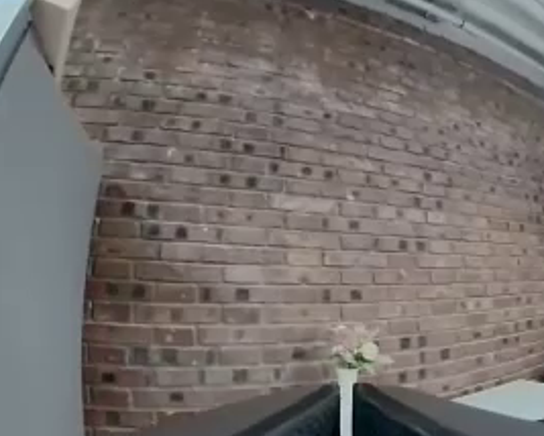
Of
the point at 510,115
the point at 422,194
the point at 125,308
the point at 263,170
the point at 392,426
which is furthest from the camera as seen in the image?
the point at 510,115

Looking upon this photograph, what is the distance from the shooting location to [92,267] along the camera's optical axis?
885 millimetres

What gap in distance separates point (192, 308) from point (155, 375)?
22.2 cm

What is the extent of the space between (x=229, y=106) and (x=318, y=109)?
34.5cm

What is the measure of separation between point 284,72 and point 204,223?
68.7 cm

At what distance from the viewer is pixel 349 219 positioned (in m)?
1.075

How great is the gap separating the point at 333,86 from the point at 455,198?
728mm

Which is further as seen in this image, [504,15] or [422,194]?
[504,15]

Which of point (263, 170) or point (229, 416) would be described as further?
point (263, 170)

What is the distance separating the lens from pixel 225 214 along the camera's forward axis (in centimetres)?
99.6

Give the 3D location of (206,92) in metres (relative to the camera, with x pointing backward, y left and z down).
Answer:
(-1.107, 0.245, -0.450)

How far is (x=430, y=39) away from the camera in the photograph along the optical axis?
1506 mm

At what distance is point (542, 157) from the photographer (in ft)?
4.826

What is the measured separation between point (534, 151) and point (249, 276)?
1853 mm

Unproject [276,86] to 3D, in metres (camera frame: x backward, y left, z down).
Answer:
(-1.174, -0.003, -0.511)

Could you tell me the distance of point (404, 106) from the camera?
1291 mm

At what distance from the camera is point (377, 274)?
3.402 ft

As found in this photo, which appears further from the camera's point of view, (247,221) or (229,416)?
(247,221)

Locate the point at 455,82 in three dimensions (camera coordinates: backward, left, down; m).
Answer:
(-1.440, -0.975, -0.777)

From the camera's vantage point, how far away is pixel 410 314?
3.338 ft

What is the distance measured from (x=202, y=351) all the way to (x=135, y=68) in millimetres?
997

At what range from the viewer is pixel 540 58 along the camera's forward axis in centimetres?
149.8

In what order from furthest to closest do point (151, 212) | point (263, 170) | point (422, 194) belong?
point (422, 194)
point (263, 170)
point (151, 212)
